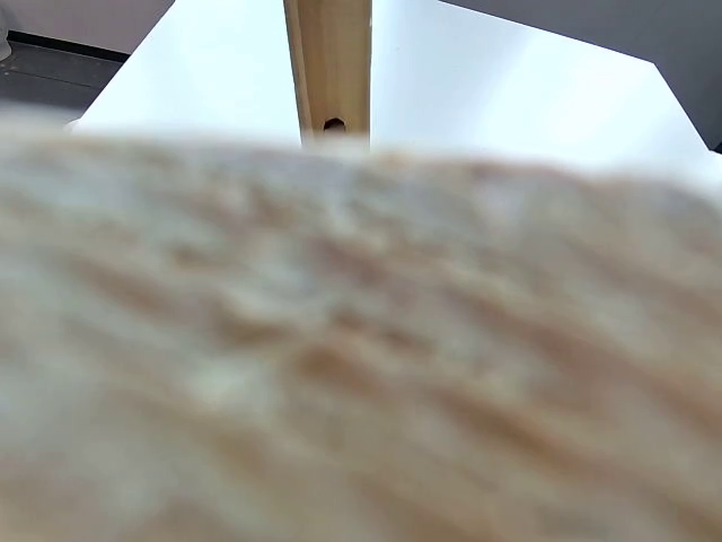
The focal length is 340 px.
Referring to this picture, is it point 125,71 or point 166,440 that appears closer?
point 166,440

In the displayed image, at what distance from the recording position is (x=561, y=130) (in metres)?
0.430

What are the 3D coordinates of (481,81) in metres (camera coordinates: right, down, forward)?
(0.173, -0.276, 0.454)

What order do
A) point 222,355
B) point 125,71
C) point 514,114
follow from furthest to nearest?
point 514,114 → point 125,71 → point 222,355

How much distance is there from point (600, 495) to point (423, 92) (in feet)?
1.477

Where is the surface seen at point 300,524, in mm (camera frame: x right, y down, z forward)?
(-10, 46, 68)

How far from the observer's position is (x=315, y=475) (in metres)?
0.074

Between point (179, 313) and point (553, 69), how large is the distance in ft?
2.039

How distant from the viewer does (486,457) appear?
0.084 metres

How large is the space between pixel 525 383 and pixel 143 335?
0.108 meters

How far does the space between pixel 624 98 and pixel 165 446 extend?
680 millimetres

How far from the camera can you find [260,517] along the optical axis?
6.7 centimetres

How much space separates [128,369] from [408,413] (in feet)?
0.231

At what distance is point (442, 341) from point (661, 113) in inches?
25.01

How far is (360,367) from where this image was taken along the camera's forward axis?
9.7 cm

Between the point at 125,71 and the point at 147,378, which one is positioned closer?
the point at 147,378

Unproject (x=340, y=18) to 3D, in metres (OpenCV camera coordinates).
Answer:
(-0.003, -0.086, 0.108)

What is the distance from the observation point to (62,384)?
0.080 m

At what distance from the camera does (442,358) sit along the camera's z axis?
0.329ft

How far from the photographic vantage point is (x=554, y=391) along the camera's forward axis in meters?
0.102

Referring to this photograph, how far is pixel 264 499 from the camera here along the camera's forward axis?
0.226 ft

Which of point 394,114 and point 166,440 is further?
point 394,114

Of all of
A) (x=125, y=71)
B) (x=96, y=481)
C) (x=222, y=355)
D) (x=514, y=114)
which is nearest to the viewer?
(x=96, y=481)
